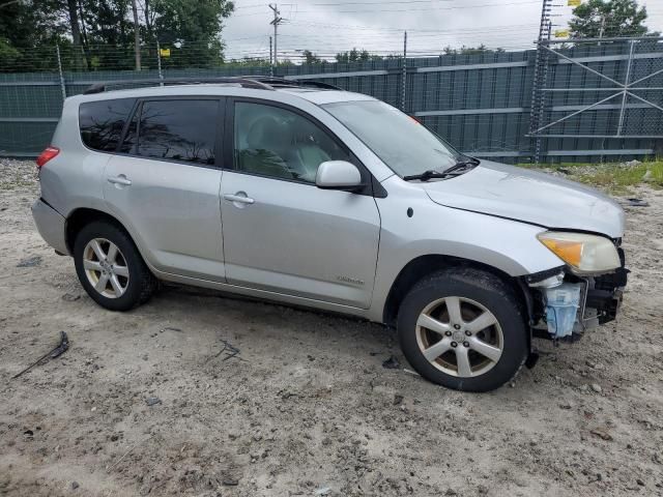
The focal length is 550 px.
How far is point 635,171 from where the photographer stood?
10.2 metres

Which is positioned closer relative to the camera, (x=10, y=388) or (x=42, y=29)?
(x=10, y=388)

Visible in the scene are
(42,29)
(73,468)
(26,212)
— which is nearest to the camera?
(73,468)

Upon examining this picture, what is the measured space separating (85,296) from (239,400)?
93.0 inches

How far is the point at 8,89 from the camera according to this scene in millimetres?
14609

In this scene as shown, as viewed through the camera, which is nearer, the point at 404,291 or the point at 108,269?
the point at 404,291

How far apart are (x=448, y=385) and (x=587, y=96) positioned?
10.6 m

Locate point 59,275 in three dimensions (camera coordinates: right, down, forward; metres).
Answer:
(-2.67, 0.27, 5.39)

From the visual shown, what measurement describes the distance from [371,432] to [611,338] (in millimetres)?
2098

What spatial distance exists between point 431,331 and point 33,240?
211 inches

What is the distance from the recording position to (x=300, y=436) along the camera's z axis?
288cm

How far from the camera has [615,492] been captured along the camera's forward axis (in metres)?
2.45

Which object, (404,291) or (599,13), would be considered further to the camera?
(599,13)

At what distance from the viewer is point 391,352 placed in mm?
3791

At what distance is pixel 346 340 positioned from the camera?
3.99 meters

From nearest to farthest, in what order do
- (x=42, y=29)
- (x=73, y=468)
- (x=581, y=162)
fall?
(x=73, y=468), (x=581, y=162), (x=42, y=29)

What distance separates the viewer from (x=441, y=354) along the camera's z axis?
3252mm

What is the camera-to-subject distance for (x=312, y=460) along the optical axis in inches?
106

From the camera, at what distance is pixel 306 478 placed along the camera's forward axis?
2576 millimetres

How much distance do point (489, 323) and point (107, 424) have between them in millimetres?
2179

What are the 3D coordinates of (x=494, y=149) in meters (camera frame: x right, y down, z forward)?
(3.68, -2.23, 12.37)

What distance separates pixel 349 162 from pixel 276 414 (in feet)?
5.06

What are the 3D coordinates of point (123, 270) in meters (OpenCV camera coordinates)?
(-1.64, 0.18, 4.32)
